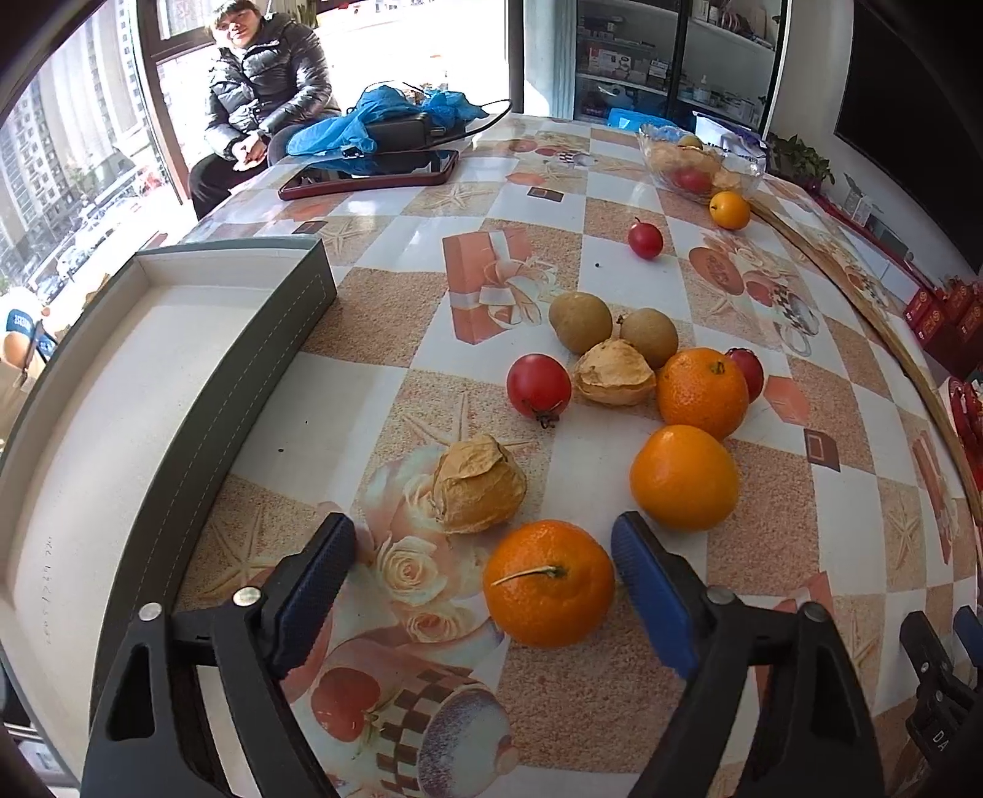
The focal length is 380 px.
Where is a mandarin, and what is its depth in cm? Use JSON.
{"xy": [547, 577], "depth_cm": 8.6}
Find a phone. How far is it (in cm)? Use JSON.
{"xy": [428, 167], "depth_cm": 26.4}
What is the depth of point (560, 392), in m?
0.128
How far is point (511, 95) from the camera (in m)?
1.001
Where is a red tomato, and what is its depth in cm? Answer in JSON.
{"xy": [537, 383], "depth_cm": 12.7}
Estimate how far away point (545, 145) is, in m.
0.316
